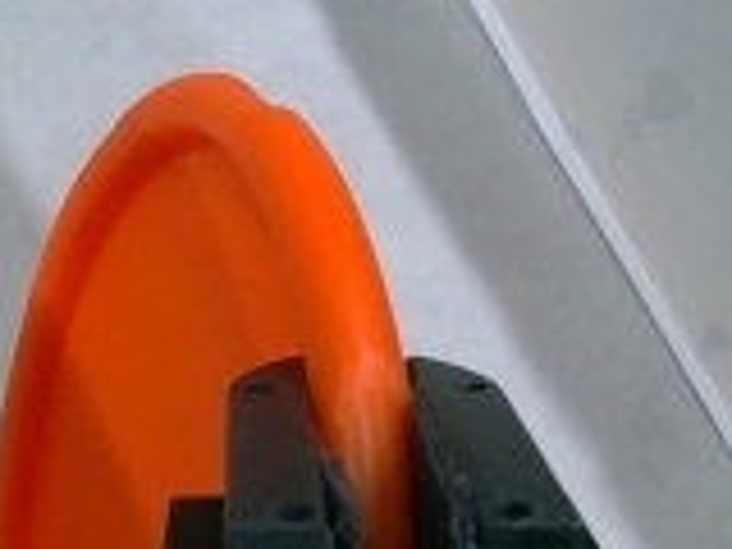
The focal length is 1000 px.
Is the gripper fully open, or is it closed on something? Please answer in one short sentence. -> The gripper is closed on the rim of an object.
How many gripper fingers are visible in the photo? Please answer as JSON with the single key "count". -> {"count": 2}
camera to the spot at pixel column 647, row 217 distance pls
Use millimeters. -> 372 mm.
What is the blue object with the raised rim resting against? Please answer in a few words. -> The rimmed object is orange, not blue.
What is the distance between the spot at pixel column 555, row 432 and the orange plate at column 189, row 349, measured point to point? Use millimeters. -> 191 mm.
